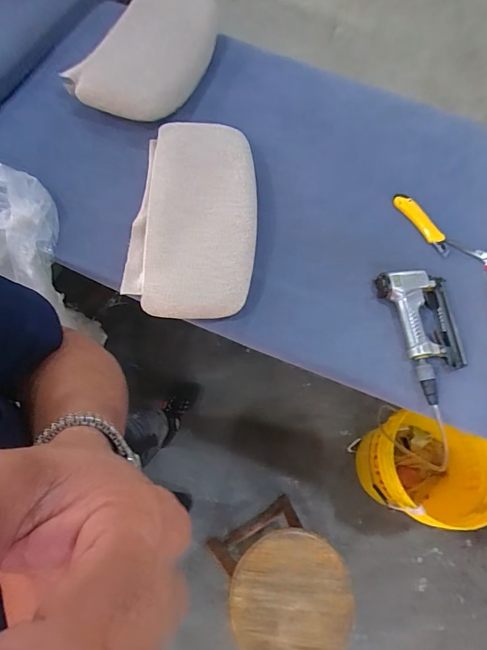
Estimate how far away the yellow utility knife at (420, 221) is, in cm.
85.0
